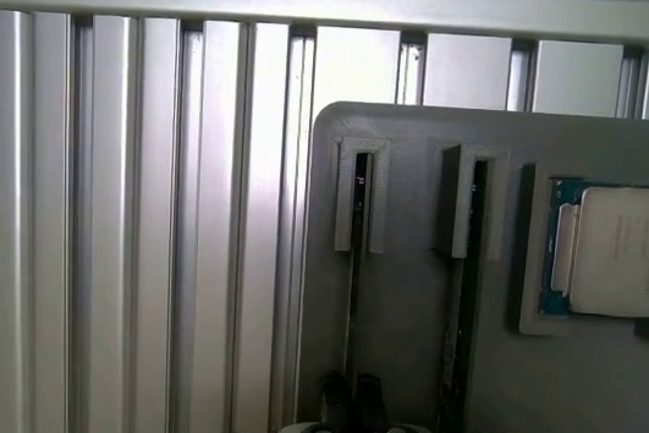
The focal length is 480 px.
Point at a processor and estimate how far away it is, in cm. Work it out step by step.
Position in the image: (628, 252)
Opposite edges: (618, 316), (627, 186)
Apparent size = √((627 − 618)² + (316 − 186)²) = 130 px
Actual size ≈ 4.2 cm
Depth = focal length × actual size ÷ apparent size = 480 × 4.2 ÷ 130 = 15.5 cm
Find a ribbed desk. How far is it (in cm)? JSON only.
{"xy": [103, 270], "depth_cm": 18.6}
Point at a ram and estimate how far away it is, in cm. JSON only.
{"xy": [355, 301], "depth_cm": 17.2}
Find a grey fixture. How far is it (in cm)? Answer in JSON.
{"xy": [408, 160], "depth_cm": 16.7}
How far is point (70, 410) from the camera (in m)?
0.192
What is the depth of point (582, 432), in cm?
17.5
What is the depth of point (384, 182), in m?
0.149
